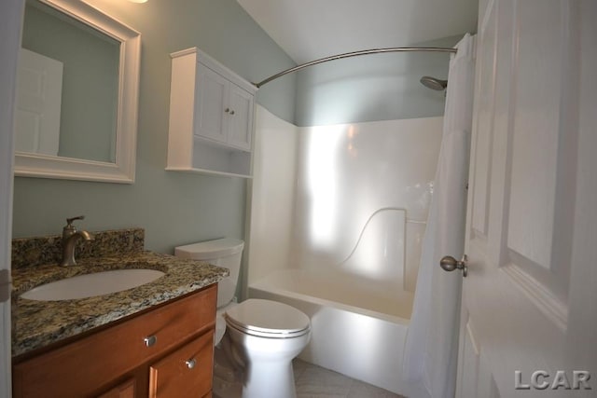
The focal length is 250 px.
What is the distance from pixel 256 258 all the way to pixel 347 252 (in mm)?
886

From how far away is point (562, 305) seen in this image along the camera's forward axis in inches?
11.3

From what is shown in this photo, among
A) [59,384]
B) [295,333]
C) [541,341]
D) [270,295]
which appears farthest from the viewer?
[270,295]

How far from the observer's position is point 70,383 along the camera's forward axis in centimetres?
52

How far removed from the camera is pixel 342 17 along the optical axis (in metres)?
1.83

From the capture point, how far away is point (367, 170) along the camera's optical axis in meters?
2.29

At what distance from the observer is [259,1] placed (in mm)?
1714

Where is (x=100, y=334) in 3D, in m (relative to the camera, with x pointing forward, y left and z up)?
(0.57, 0.46, -0.31)

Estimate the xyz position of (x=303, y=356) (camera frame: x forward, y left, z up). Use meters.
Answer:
(1.77, -0.04, -1.13)

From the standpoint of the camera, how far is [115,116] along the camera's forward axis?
108 cm

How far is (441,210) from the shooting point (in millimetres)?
1331

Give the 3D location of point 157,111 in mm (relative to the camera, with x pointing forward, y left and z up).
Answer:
(1233, 706, 438)

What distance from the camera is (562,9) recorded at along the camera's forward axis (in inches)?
12.4

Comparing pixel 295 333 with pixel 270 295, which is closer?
pixel 295 333

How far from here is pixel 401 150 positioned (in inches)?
85.0

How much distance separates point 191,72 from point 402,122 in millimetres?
1712

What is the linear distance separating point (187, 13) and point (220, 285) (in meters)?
1.54

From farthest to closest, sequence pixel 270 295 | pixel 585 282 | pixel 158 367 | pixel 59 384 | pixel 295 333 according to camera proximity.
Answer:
1. pixel 270 295
2. pixel 295 333
3. pixel 158 367
4. pixel 59 384
5. pixel 585 282

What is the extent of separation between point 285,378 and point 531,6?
1594 mm

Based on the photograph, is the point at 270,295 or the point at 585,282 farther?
the point at 270,295

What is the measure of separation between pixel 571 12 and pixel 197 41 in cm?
162

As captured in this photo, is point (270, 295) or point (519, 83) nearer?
point (519, 83)

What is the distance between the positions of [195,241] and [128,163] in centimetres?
59
